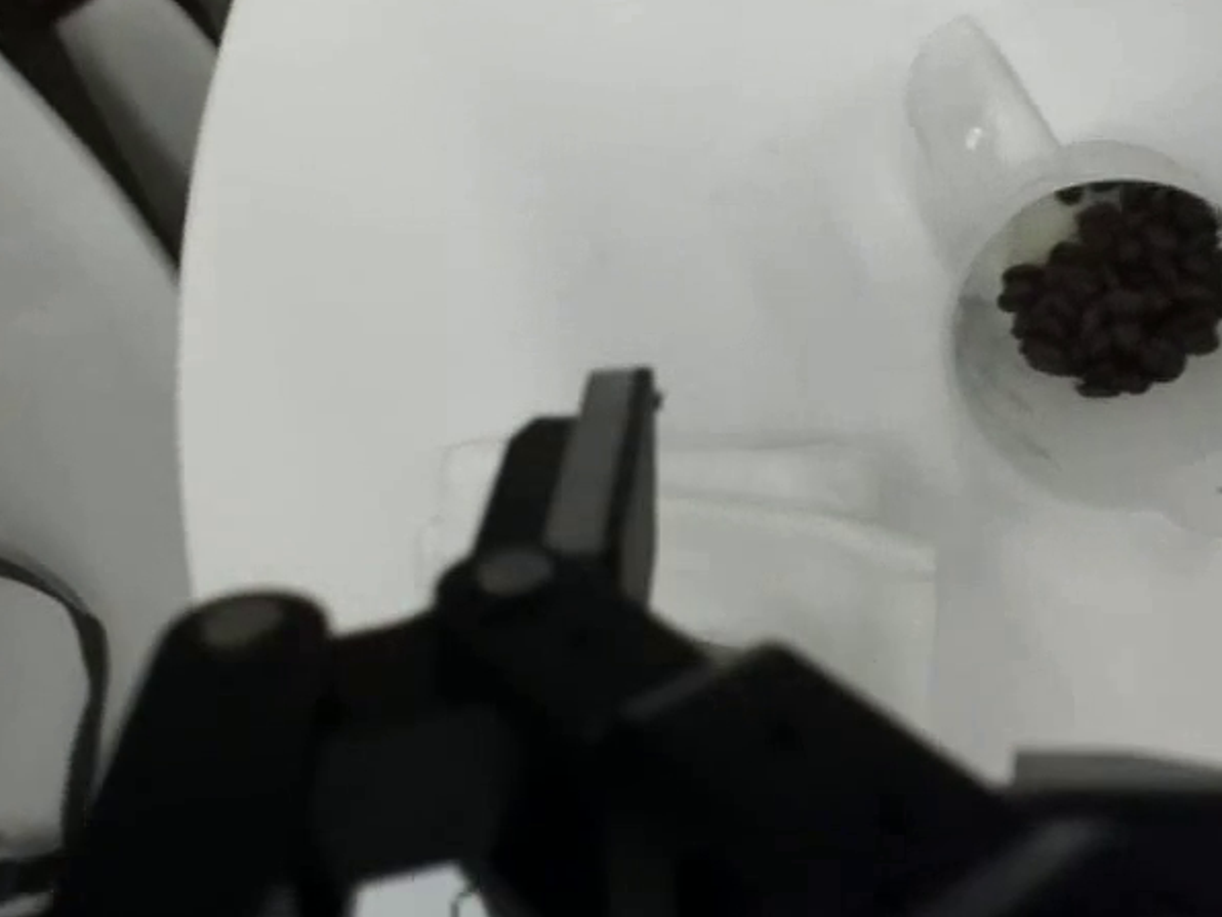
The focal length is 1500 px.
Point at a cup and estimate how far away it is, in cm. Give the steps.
Position in the image: (1153, 454)
Edges: (983, 436), (1173, 161)
Span in the image = √((1173 − 983)² + (436 − 161)²) = 334 px
Physical span ≈ 10.1 cm
Distance from the camera = focal length × physical span ÷ span in the image = 1500 × 10.1 ÷ 334 = 45.4 cm
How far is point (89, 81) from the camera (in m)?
0.81
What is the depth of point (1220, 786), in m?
0.10
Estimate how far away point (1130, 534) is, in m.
0.45
